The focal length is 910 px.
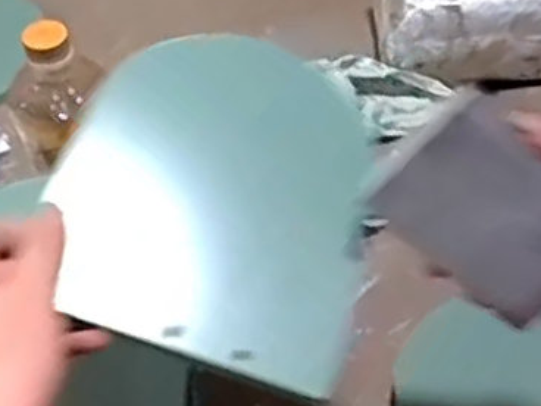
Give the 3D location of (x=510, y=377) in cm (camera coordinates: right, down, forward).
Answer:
(15.6, 11.3, 58.8)

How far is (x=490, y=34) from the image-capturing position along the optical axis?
29.45 inches

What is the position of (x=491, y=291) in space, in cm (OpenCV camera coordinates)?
(10.2, 4.1, 41.7)

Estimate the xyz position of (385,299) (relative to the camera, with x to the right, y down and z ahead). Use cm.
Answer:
(8.3, 6.9, 65.1)

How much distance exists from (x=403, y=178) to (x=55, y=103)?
31.6cm

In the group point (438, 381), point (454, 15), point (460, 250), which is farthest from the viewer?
point (454, 15)

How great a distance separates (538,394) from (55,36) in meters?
0.40

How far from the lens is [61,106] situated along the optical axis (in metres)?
0.63

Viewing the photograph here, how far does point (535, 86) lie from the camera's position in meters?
0.81

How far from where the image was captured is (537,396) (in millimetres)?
588

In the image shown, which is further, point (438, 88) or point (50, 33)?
point (438, 88)

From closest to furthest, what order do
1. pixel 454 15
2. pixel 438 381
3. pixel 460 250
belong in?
pixel 460 250
pixel 438 381
pixel 454 15

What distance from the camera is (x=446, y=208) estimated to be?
1.312 feet

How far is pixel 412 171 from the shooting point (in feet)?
1.30

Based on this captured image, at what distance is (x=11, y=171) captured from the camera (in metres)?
0.82

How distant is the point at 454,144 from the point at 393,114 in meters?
0.42

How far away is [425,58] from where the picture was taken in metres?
0.78

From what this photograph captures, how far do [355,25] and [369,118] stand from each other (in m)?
0.33

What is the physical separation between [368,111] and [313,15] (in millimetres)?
317

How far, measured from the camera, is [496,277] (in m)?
0.41

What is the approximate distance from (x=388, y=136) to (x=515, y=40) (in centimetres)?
13.1

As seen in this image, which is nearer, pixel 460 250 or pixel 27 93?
pixel 460 250
